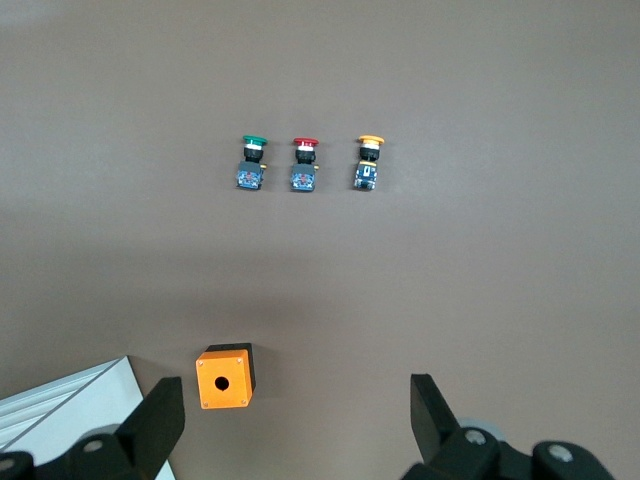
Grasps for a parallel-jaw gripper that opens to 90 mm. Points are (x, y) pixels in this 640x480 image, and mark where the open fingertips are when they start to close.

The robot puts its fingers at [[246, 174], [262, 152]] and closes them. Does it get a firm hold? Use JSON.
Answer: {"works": false, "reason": "too_narrow"}

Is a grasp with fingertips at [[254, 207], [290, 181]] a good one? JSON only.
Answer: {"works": false, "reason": "misses"}

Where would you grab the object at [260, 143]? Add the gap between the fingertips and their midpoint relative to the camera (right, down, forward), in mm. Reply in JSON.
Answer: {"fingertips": [[237, 160], [271, 166]], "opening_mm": 54, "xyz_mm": [-104, -120, 595]}

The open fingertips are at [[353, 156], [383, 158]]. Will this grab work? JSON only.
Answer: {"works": true}

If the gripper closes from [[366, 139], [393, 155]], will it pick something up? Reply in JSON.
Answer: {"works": false, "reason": "finger_hits_object"}

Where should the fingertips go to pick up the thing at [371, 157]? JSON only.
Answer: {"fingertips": [[351, 161], [382, 165]]}

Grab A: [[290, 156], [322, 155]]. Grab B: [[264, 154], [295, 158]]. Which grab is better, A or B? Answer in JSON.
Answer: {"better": "A", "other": "finger_hits_object"}

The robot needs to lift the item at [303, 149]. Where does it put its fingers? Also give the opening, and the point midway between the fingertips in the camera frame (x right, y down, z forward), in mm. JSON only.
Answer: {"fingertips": [[287, 164], [322, 166]], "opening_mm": 54, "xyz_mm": [-26, -116, 595]}

